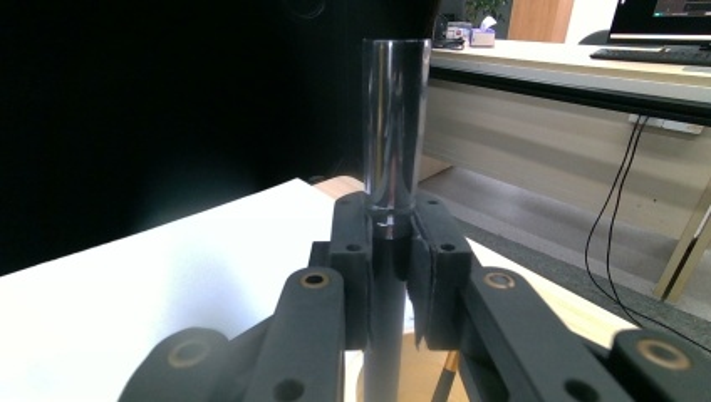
Estimate the camera's range to point 411,99.
Options: 7.5 centimeters | 11.5 centimeters
7.5 centimeters
Checking: how far is point 703,218 from my camera right now?
Options: 69.0 centimeters | 27.4 centimeters | 43.5 centimeters | 109.4 centimeters
109.4 centimeters
Is it point 594,309 or point 658,17 that's farther from the camera?
Options: point 658,17 | point 594,309
point 658,17
Which has the lower depth value, point 470,94 or point 128,263?
Options: point 470,94 | point 128,263
point 128,263
